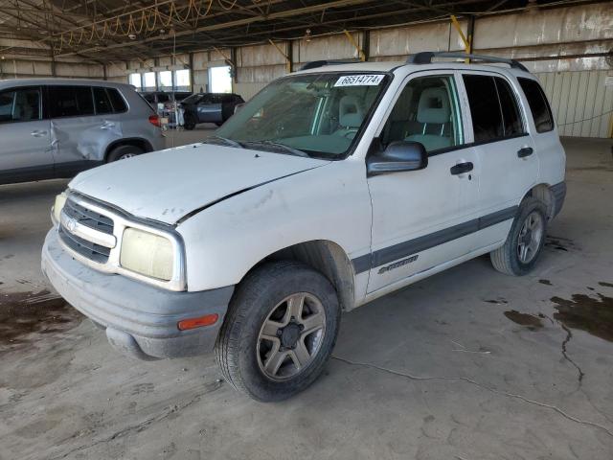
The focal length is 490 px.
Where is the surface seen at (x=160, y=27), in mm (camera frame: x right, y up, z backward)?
(-6517, 9038, -21641)

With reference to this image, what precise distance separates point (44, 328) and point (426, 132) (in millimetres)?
2974

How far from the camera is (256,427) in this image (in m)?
2.39

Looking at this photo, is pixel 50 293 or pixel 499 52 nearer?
pixel 50 293

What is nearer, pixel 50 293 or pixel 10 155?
pixel 50 293

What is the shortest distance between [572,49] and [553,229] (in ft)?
42.5

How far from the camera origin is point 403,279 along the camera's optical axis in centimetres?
309

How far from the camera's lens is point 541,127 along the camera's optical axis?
421cm

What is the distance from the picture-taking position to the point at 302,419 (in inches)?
96.9

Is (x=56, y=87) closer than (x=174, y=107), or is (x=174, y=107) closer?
(x=56, y=87)

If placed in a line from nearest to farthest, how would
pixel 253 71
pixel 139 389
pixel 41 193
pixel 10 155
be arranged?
pixel 139 389
pixel 10 155
pixel 41 193
pixel 253 71

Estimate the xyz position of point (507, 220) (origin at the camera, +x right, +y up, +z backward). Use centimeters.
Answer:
(160, 7, -387)

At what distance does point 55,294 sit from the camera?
13.0 ft

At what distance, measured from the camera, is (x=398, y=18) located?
18.5 m

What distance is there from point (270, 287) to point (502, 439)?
4.31 feet

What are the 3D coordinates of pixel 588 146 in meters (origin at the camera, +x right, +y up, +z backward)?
(8.21, 2.44, -14.12)

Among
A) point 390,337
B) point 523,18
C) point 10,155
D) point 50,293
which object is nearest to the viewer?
point 390,337

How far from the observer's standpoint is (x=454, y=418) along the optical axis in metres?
2.45

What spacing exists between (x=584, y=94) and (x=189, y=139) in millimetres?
13208

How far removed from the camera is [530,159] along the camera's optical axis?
3963 mm

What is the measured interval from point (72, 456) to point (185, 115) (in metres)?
19.6

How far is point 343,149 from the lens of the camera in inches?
109

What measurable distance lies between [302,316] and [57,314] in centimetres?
210
